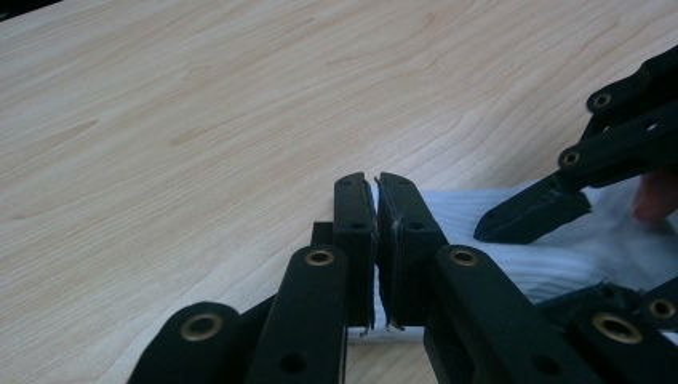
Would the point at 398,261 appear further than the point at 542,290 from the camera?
No

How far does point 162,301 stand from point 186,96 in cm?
14.2

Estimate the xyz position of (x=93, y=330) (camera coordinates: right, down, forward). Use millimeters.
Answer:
(-108, 62, 152)

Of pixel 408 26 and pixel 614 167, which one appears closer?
pixel 614 167

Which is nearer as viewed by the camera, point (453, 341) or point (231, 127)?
point (453, 341)

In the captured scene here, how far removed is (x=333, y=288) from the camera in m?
0.062

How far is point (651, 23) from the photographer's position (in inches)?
9.60

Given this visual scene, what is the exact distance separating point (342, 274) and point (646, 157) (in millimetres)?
108

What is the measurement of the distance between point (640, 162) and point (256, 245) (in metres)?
0.154

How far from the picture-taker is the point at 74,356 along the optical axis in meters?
0.146

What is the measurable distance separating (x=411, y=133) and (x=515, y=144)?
0.057 m

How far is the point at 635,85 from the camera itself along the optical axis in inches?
4.72

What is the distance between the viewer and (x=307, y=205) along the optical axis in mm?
180

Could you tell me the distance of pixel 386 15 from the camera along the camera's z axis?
0.275 meters

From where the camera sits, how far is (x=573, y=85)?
0.215m

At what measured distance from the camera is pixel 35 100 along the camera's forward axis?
0.248 m

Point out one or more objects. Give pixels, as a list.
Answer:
- sock (494,256)

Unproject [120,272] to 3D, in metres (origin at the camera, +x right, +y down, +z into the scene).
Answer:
(-0.105, 0.039, 0.166)
